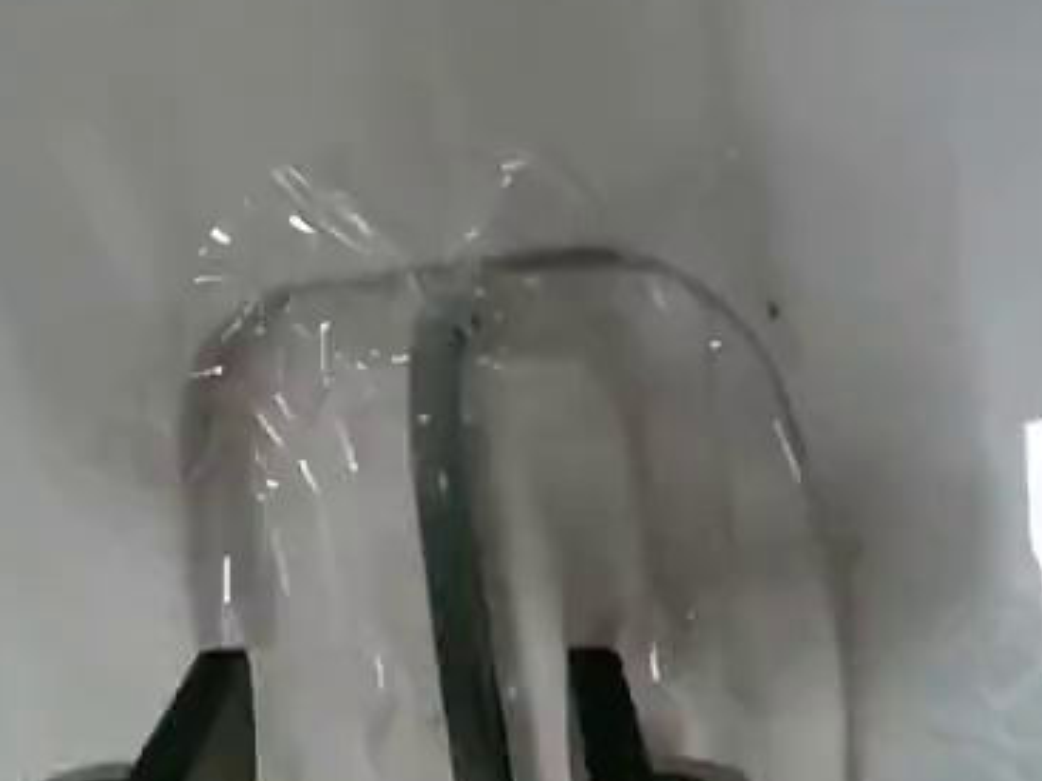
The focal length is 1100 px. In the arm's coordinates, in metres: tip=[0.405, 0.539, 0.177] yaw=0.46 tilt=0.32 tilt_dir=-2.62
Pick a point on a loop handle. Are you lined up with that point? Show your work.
Loop handle: pixel (467, 646)
Where the gripper would land: (465, 627)
Gap right in the image ≈ 0.000 m
Gap up in the image ≈ -0.003 m
Image right, in the arm's axes = (cos(yaw), sin(yaw)) = (cos(0.46), sin(0.46)) = (0.896, 0.444)
Image up, in the arm's axes = (-sin(yaw), cos(yaw)) = (-0.444, 0.896)
Move = gap right · image right + gap up · image up = 0.000 · (0.896, 0.444) + (-0.003) · (-0.444, 0.896) = (0.001, -0.003) m
Goal = tip + move = (0.405, 0.539) + (0.001, -0.003) = (0.406, 0.536) m
Length of the move = √(0.001² + (-0.003)²) = 0.003 m
Lined up (within 0.02 m)? 0.003 < 0.02, so yes
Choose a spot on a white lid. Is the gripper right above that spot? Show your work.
White lid: pixel (49, 248)
Where the gripper would land: (465, 627)
Gap right in the image ≈ -0.078 m
Gap up in the image ≈ 0.060 m
Image right, in the arm's axes = (cos(yaw), sin(yaw)) = (cos(0.46), sin(0.46)) = (0.896, 0.444)
Image up, in the arm's axes = (-sin(yaw), cos(yaw)) = (-0.444, 0.896)
Move = gap right · image right + gap up · image up = -0.078 · (0.896, 0.444) + 0.060 · (-0.444, 0.896) = (-0.097, 0.019) m
Goal = tip + move = (0.405, 0.539) + (-0.097, 0.019) = (0.308, 0.558) m
Length of the move = √((-0.097)² + 0.019²) = 0.099 m
Lined up (within 0.02 m)? 0.099 ≥ 0.02, so no
